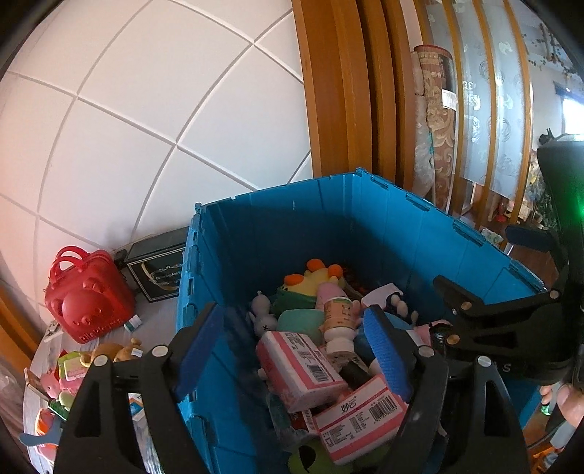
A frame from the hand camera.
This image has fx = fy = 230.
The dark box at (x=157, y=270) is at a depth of 57.0cm.
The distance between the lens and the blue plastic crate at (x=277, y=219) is 51.5cm.
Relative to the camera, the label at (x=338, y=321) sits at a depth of 33.8cm.
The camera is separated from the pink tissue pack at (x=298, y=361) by 26.3cm.
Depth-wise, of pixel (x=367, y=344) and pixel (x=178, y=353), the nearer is pixel (x=178, y=353).
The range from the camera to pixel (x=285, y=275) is 58.4cm.
